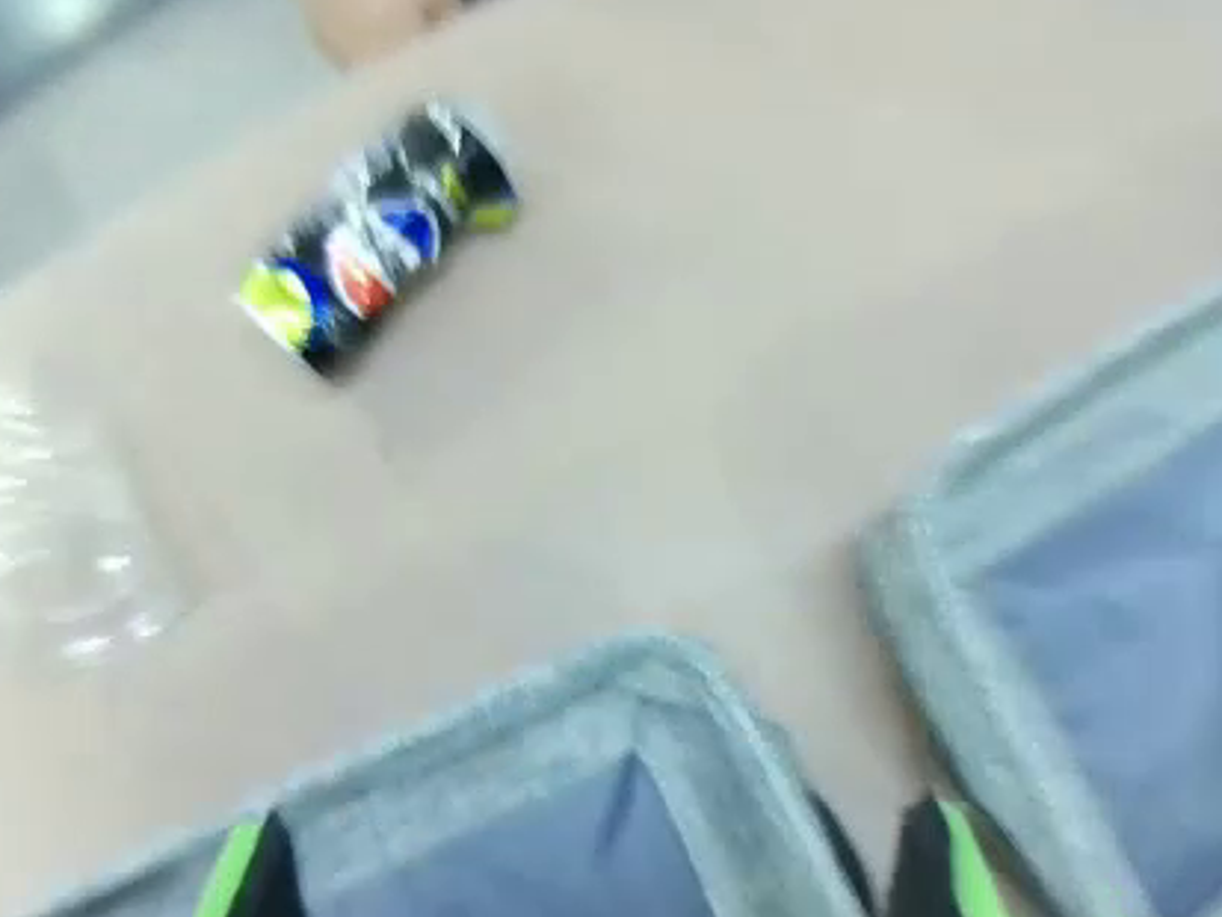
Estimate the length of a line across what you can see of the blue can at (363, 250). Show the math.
Physical span ≈ 10.6 cm
Edges: (268, 335), (488, 141)
Span in pixels = √((488 − 268)² + (335 − 141)²) = 293 px
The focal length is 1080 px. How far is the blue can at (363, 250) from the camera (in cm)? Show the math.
Depth = focal length × physical span ÷ span in pixels = 1080 × 10.6 ÷ 293 = 39.1 cm
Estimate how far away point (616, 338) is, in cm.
40.1
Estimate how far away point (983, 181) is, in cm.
38.3
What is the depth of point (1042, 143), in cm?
38.0
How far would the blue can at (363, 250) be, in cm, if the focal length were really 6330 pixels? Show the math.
Depth = focal length × physical span ÷ span in pixels = 6330 × 10.6 ÷ 293 = 229.0 cm
